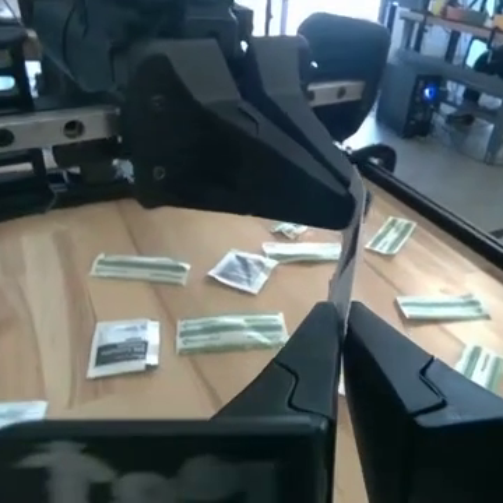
Q: Would a 6 cm slot accommodate the white packet located at 126,340 widthwise?
a) No b) Yes
A: b
Q: How much distance lies between the narrow pale green-and-white bandage strip located at 231,333 and the white packet located at 126,340, point to point?
a) 8.1 cm b) 12.2 cm
A: a
Q: Report the longest visible dimension of the narrow pale green-and-white bandage strip located at 231,333.
a) 8.8 cm b) 4.4 cm
A: a
Q: Give me the range from the camera to the white packet located at 126,340.
a) 16.7 cm b) 7.9 cm c) 35.4 cm d) 3.7 cm
A: c
